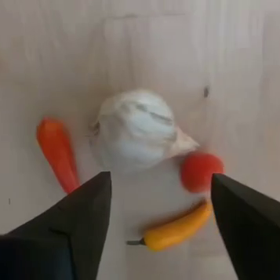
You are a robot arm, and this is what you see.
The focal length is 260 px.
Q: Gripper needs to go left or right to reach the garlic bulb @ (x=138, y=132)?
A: Left.
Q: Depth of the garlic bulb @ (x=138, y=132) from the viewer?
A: 12.1cm.
